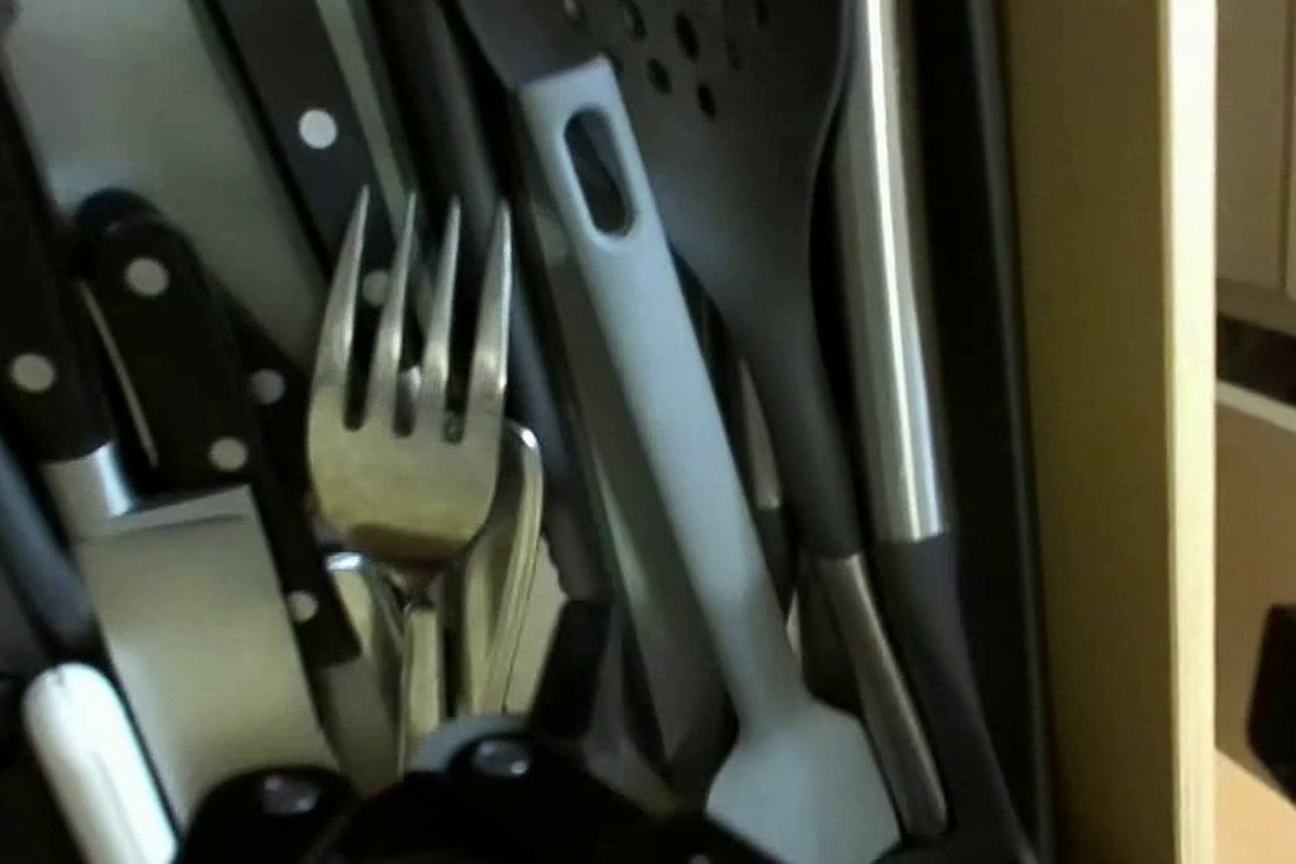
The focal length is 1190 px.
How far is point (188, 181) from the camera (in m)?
0.247
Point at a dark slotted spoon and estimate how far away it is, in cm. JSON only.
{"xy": [705, 7], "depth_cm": 24.0}
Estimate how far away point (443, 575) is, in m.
0.272
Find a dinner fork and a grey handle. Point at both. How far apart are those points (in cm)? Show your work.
Dinner fork: at (403, 467), depth ≈ 24.7 cm
Grey handle: at (576, 117), depth ≈ 24.0 cm
Offset across the image ≈ 8.0 cm
Depth offset = 24.7 - 24.0 = 0.7 cm
Straight-line distance = sqrt(offset across the image^2 + depth offset^2) = sqrt(8.0^2 + 0.7^2) = 8.0 cm
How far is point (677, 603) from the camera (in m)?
0.332
